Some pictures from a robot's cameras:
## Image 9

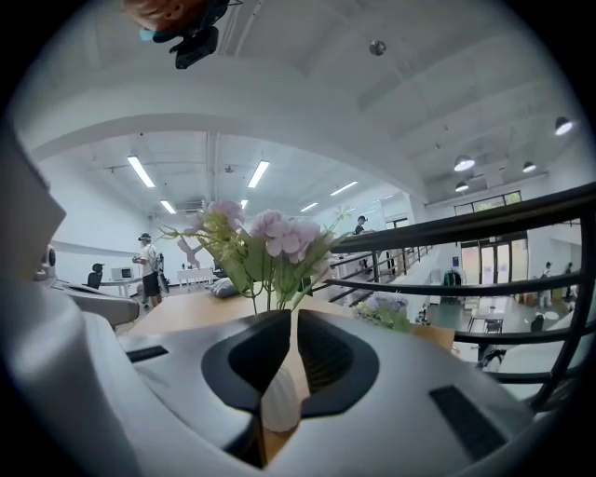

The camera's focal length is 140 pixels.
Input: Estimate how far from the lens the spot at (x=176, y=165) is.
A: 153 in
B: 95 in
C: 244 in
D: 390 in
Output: B
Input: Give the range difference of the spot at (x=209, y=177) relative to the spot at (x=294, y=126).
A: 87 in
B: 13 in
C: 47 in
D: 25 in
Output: A
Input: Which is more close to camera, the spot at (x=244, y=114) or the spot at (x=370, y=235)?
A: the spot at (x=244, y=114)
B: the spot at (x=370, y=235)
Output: B
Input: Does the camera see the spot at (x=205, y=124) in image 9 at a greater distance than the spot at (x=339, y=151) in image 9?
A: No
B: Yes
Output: A
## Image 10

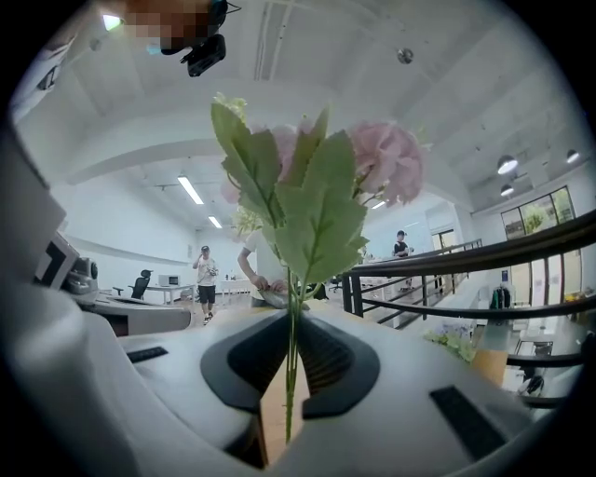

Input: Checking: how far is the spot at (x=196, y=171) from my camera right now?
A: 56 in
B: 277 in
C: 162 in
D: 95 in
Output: D
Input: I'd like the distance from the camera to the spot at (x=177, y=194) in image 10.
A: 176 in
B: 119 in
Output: B
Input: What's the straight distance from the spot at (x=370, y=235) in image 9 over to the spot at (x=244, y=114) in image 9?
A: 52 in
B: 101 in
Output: A
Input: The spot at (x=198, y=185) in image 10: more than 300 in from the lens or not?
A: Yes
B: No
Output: B
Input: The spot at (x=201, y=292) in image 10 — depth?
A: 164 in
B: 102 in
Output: B
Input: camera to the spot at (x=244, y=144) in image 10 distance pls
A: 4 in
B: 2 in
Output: A
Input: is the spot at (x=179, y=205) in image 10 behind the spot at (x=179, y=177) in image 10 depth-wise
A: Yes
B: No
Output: A
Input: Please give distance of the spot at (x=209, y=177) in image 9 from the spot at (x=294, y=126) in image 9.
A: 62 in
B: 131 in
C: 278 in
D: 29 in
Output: B
